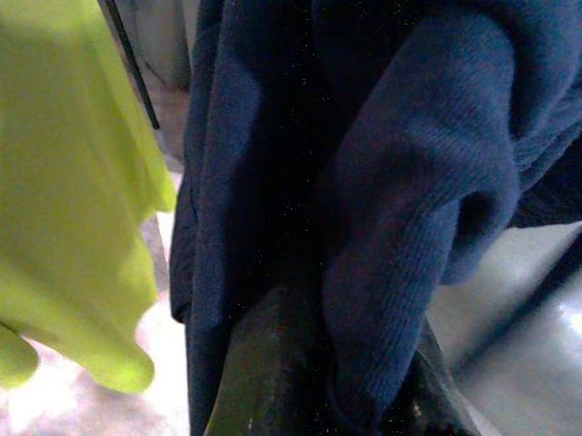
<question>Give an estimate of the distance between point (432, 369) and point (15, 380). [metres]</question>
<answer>Somewhere around 0.390 metres.</answer>
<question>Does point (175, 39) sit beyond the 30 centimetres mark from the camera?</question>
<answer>yep</answer>
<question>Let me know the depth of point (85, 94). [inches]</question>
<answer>Estimated at 14.5 inches.</answer>
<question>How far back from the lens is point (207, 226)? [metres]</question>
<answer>Maybe 0.070 metres.</answer>
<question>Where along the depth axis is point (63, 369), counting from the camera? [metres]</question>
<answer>Roughly 0.666 metres from the viewpoint.</answer>
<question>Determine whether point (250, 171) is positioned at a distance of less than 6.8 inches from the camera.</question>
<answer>yep</answer>
